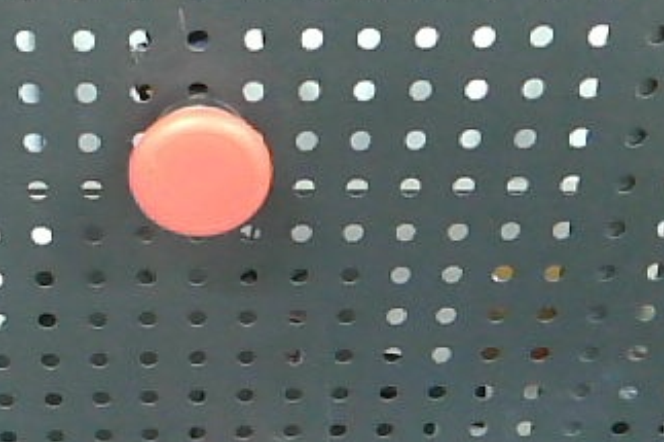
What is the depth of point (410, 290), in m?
0.317
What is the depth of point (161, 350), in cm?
32.6
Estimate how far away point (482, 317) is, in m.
0.322
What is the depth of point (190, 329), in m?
0.322
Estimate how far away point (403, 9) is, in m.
0.275
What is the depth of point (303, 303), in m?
0.318
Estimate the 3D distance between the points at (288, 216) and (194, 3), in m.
0.072
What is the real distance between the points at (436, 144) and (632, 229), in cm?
7.1
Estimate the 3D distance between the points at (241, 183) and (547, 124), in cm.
9.4
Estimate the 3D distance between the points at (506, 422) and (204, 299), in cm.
11.5
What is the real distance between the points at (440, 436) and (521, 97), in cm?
12.8
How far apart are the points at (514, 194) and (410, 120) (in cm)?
4.3
